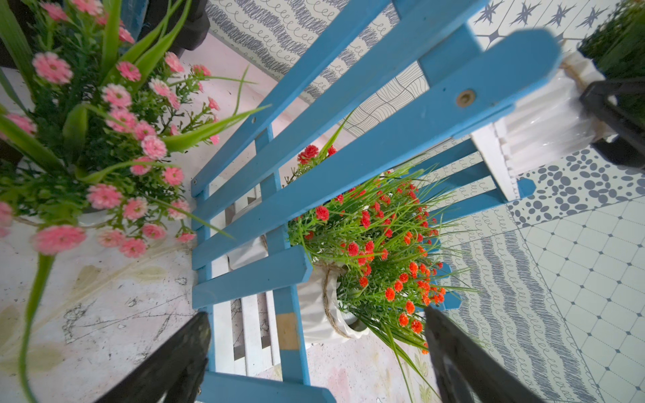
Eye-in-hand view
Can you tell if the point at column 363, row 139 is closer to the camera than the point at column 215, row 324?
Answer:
Yes
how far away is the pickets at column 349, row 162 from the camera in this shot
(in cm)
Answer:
Around 11.8 cm
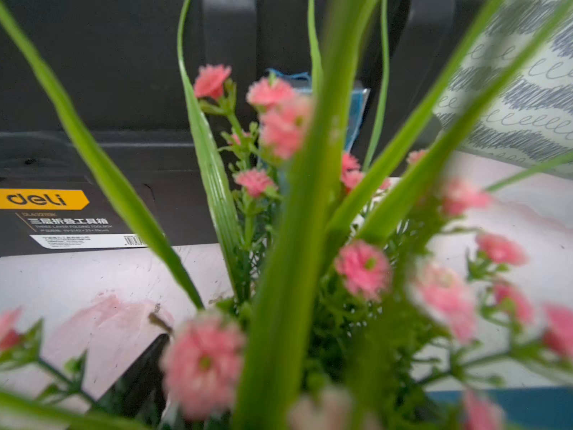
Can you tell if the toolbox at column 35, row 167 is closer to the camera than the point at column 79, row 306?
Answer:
Yes
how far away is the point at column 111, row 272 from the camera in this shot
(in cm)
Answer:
Around 17.4 cm
